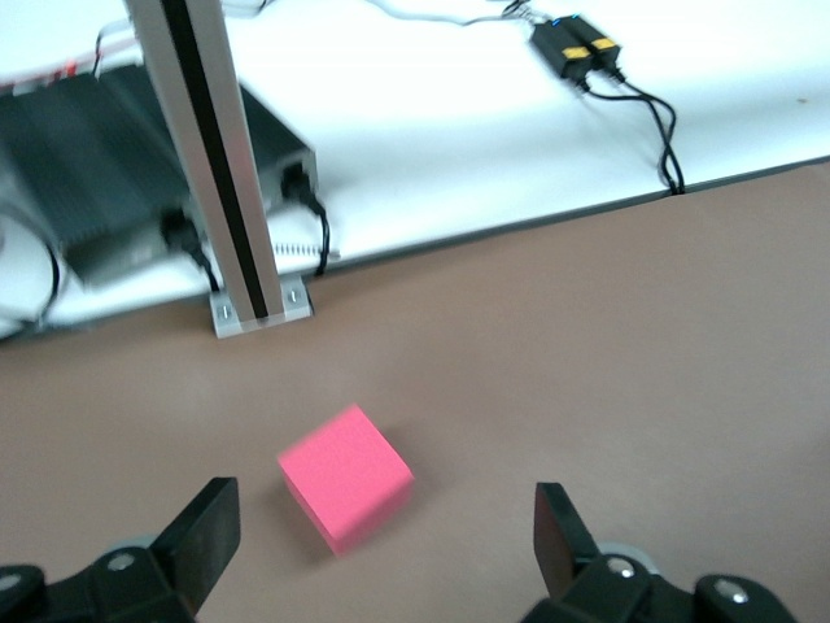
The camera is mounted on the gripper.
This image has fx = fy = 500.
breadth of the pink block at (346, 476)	64 mm
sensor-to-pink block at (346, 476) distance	305 mm
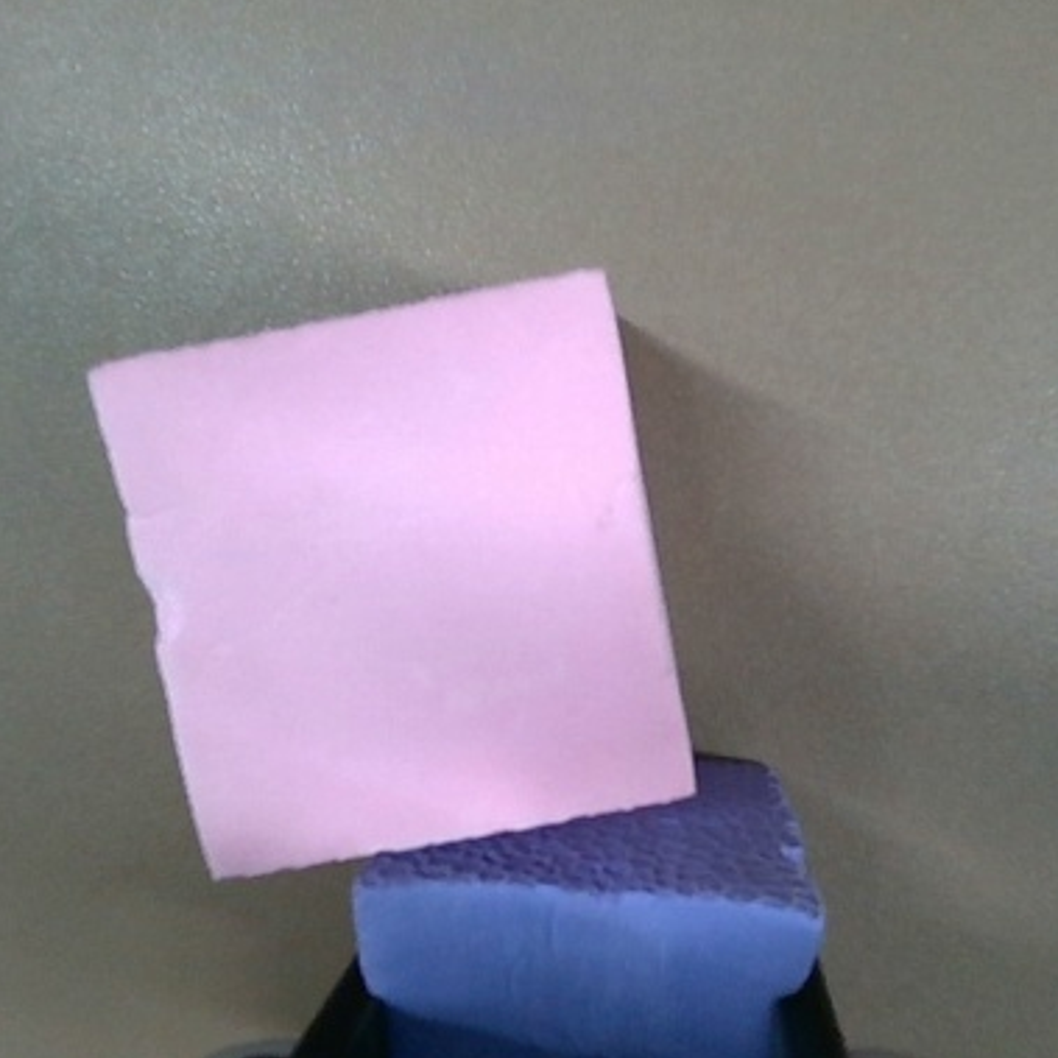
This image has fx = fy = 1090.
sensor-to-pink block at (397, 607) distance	124 mm
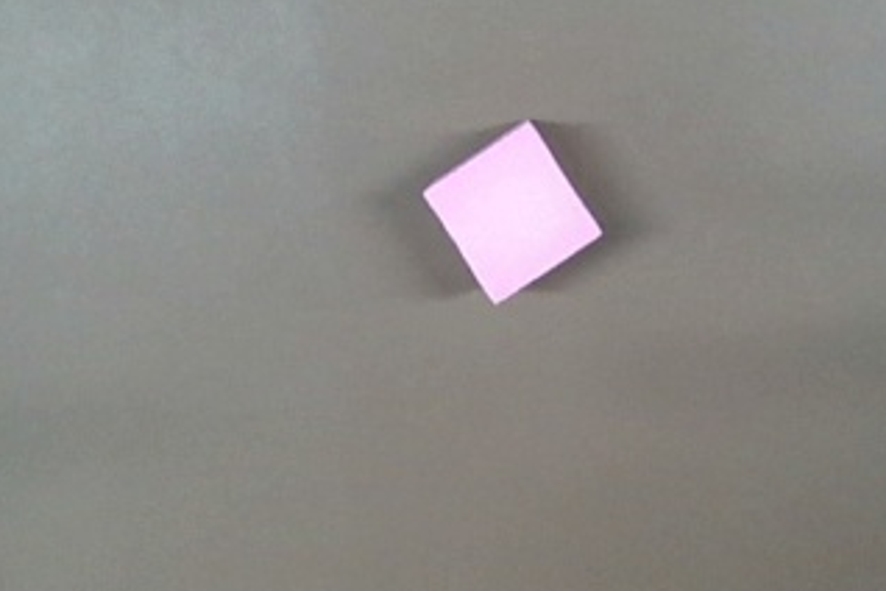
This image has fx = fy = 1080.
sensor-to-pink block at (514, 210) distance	494 mm
